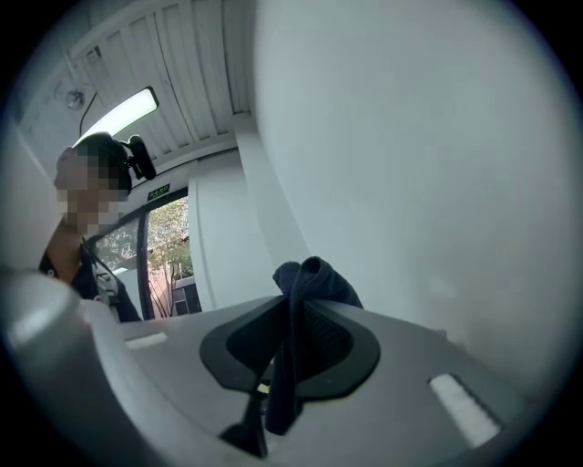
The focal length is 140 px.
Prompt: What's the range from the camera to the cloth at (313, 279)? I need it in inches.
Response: 4.1 inches

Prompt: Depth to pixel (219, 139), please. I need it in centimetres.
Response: 130.3 centimetres

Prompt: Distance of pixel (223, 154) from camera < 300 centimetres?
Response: Yes

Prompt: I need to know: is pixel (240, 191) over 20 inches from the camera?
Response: Yes

